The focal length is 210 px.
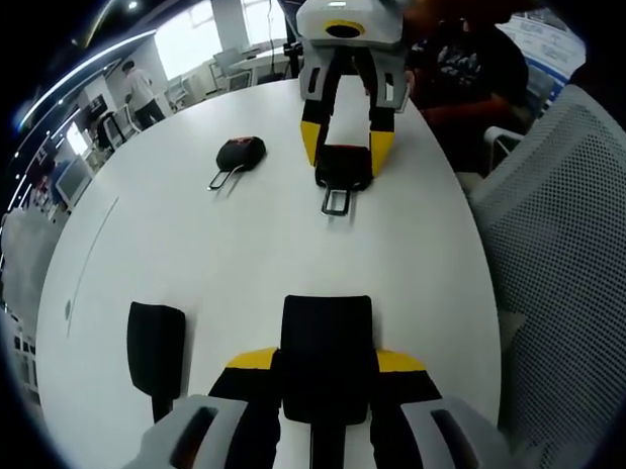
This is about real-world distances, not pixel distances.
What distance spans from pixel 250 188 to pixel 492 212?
245 mm

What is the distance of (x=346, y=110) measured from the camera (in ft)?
0.978

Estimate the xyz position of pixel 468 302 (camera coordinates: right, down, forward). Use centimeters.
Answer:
(11.3, 4.8, 12.0)

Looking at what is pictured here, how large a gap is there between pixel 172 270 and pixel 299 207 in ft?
0.438

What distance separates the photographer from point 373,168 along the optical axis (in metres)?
0.190

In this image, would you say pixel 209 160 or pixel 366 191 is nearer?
pixel 366 191

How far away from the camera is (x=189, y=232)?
189mm

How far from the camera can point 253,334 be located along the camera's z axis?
13.0 centimetres

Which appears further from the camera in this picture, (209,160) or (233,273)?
(209,160)

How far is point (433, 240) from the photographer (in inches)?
6.00

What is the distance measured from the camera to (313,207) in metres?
0.185

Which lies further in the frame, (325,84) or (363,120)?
(363,120)

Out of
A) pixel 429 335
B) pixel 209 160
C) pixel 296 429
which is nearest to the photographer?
pixel 296 429

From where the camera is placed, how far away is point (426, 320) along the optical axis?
0.119 m

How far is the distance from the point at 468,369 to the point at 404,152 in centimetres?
22.4

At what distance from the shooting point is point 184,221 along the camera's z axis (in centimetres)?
20.0

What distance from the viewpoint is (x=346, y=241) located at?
0.162m

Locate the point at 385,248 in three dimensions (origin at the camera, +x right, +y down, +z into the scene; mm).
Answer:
(54, 10, 154)

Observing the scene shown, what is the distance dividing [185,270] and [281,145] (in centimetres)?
18.3

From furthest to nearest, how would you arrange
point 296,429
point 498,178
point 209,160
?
1. point 209,160
2. point 498,178
3. point 296,429

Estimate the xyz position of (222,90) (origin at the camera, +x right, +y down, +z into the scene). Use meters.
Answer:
(-1.646, -2.619, 2.991)

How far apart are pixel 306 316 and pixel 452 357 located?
10.2 centimetres

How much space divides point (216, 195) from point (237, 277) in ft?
0.346
